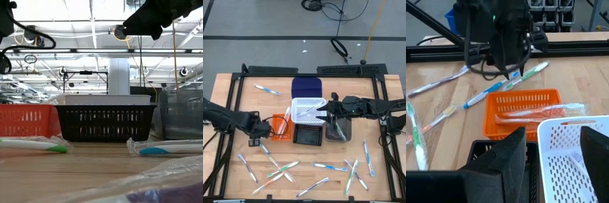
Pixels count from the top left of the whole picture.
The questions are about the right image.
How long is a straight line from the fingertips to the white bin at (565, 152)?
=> I'd put it at 25.7 cm.
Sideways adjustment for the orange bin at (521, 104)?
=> 4.1 cm to the left.
